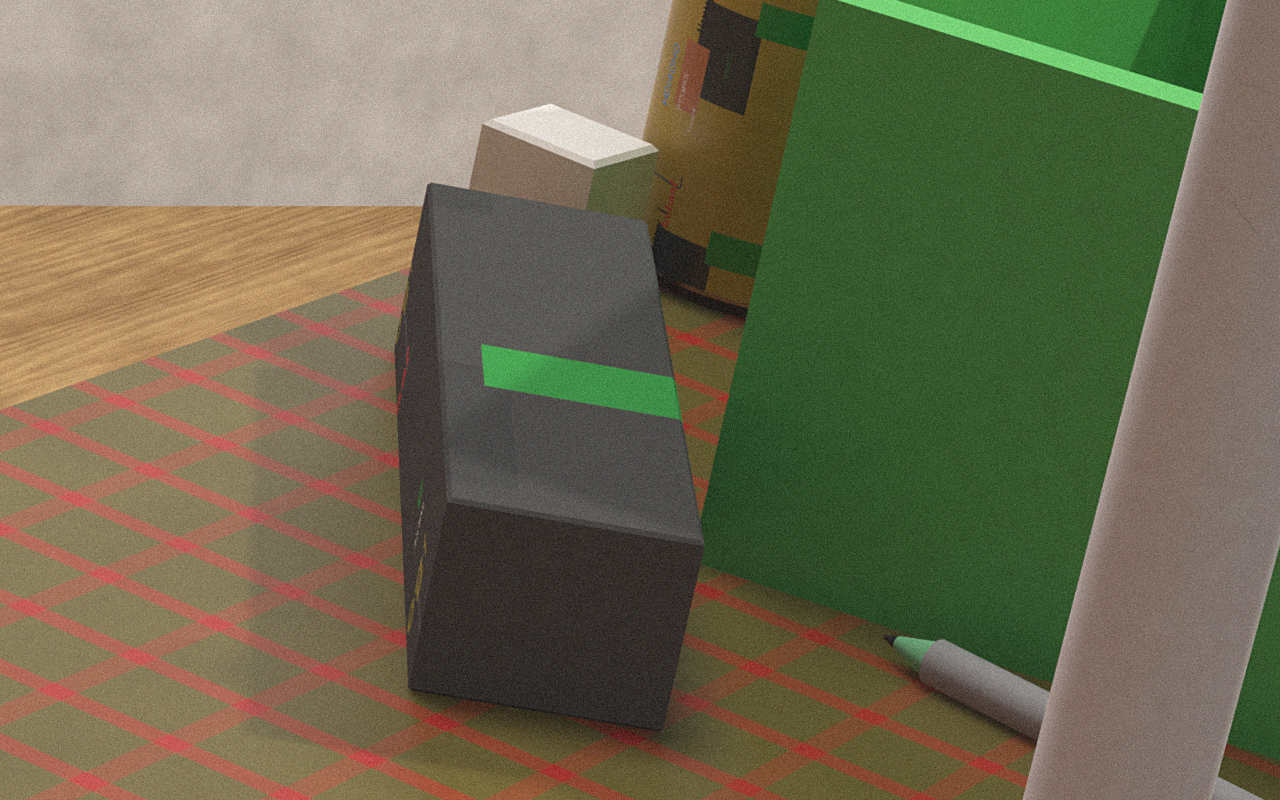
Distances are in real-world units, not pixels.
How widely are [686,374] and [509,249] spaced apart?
82mm

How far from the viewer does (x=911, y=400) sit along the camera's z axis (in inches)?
40.92

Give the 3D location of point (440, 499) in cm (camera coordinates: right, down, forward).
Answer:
(-3.7, 1.8, 97.7)

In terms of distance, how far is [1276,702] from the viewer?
1029 millimetres

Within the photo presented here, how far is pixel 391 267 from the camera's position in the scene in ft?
12.60

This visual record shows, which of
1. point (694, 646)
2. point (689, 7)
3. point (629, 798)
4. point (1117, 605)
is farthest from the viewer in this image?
point (689, 7)

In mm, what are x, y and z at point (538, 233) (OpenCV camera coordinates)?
(-21, -35, 1112)

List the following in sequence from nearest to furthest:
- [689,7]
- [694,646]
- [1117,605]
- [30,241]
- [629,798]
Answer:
[1117,605] → [629,798] → [694,646] → [689,7] → [30,241]

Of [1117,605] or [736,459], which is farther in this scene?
[736,459]

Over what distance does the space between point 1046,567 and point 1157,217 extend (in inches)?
2.95

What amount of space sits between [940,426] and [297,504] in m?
0.13

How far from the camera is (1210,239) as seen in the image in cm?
66.1

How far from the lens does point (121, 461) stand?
1.05 m

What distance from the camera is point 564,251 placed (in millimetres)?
1105

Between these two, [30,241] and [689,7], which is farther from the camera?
[30,241]

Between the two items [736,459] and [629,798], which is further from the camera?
[736,459]

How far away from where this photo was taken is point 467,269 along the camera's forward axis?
3.550ft

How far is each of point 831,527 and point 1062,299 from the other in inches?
2.71

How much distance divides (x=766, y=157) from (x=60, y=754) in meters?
0.32

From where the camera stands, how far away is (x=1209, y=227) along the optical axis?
0.66 metres

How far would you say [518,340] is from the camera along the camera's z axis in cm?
104.9

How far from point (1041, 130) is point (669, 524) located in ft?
0.36

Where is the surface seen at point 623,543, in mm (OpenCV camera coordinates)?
(-3, 26, 968)
